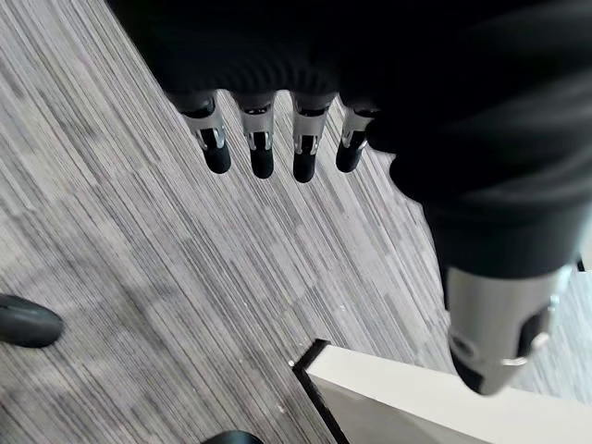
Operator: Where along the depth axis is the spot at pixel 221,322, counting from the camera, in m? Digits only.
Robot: 0.670
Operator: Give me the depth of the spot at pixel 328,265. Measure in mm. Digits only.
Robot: 885
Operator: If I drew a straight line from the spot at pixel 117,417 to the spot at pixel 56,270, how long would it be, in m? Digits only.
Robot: 0.291
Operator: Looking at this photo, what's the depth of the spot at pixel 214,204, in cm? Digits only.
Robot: 70.2
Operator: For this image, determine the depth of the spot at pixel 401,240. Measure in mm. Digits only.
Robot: 1111
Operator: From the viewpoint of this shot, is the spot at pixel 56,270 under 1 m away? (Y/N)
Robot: Y.
